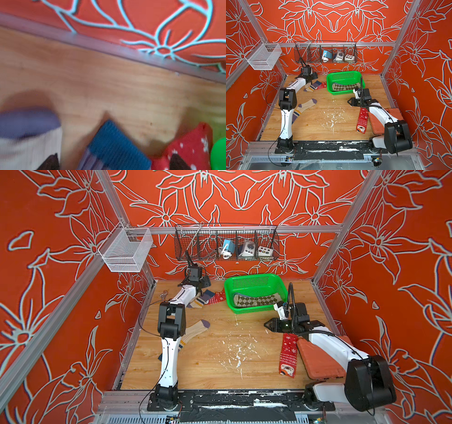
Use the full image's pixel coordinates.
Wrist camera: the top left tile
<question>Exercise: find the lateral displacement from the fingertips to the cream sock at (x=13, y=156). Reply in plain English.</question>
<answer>I need to move sideways to line up with the cream sock at (x=13, y=156), and the move is 10.2cm left.</answer>
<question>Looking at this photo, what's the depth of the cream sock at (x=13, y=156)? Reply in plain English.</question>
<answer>The distance between the lens and the cream sock at (x=13, y=156) is 16.0cm.</answer>
